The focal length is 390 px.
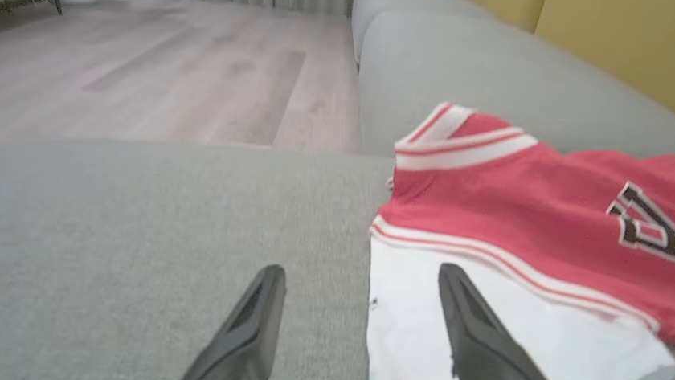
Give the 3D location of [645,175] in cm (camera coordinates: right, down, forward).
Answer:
(25.0, -1.3, 30.4)

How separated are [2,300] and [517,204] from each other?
284 mm

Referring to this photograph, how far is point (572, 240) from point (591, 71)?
834 millimetres

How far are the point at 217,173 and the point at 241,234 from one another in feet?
0.299

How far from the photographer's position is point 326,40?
2.535m

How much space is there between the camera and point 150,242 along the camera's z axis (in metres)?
0.233

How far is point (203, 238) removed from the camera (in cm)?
23.8

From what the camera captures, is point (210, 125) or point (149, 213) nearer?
point (149, 213)

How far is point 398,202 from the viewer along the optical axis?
27.0cm

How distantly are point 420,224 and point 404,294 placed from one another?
0.201 feet

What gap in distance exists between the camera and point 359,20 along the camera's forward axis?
6.231ft

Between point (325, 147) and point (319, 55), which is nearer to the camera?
point (325, 147)

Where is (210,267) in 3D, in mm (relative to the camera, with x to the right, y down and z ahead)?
(-69, 43, 215)

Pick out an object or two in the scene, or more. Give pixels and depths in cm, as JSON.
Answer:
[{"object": "garment", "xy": [568, 204], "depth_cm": 23.5}]

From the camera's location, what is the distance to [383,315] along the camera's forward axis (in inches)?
7.35

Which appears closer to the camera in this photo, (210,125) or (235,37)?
(210,125)

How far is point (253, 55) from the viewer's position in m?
2.075

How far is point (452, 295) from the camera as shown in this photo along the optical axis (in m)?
0.092
